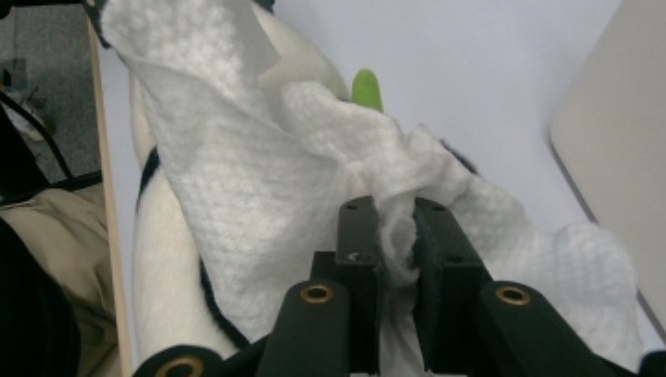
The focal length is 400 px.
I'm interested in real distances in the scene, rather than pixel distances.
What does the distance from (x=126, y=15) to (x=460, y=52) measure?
1.040 feet

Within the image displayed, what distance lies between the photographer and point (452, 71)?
345 mm

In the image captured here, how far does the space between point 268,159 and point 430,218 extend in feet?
0.149

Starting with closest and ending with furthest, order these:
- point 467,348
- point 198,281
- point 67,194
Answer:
point 467,348 < point 198,281 < point 67,194

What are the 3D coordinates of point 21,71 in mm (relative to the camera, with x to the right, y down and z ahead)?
(-987, -371, 1318)

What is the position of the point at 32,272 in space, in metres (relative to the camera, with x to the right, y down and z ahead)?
(-0.254, 0.071, 0.347)

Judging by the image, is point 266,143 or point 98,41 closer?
point 266,143

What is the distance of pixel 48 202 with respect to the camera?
0.415 metres

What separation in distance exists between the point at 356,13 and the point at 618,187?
0.270 metres

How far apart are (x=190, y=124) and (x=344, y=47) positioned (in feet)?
0.933

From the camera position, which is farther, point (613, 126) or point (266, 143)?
point (613, 126)

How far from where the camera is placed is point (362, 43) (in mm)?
365

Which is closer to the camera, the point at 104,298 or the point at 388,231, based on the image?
the point at 388,231

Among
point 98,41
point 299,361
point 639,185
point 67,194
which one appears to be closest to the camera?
point 299,361

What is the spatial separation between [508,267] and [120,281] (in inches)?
9.54

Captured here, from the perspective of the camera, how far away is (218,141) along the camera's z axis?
0.106m

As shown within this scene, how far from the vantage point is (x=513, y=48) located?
1.175ft

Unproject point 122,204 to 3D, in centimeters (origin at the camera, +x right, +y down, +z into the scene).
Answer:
(-14.9, 1.1, 28.9)

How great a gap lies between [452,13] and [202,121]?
35.0 cm

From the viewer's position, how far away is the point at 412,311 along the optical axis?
0.088 metres

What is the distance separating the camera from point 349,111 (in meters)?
0.133

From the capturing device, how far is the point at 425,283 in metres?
0.082

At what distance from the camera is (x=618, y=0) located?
39.1 centimetres
